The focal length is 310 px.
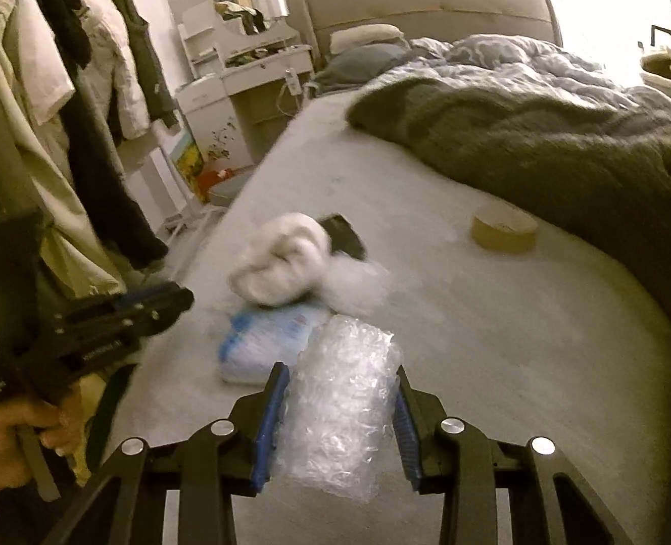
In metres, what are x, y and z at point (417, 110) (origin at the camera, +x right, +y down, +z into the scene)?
(0.104, -0.209, 0.352)

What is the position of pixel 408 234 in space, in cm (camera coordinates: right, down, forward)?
(6.2, -3.3, 26.2)

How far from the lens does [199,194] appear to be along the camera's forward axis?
157.0cm

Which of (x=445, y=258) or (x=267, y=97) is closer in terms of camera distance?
(x=445, y=258)

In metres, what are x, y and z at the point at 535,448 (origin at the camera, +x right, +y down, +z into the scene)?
(0.052, 0.045, 0.058)

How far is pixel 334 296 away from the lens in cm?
19.2

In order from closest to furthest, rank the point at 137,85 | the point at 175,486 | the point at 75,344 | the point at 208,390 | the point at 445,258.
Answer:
the point at 175,486 < the point at 75,344 < the point at 208,390 < the point at 445,258 < the point at 137,85

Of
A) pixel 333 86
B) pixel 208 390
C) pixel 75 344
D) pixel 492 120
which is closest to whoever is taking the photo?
pixel 75 344

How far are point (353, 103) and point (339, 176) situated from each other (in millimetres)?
203

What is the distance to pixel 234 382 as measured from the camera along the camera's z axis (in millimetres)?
187

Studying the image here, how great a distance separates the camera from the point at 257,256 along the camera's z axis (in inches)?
7.82

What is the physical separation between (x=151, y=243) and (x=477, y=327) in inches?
29.28

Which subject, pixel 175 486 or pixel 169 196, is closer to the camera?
pixel 175 486

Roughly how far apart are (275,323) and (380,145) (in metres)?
0.359

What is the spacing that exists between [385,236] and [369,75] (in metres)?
0.995

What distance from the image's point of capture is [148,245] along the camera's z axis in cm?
66.6

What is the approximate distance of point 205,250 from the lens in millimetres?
343

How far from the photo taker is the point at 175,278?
107.9 cm

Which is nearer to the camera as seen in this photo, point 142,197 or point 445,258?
point 445,258

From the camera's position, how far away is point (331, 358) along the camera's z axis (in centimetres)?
10.1

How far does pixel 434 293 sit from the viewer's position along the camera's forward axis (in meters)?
0.205

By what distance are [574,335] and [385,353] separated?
13.7 cm

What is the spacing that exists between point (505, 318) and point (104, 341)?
0.787 feet
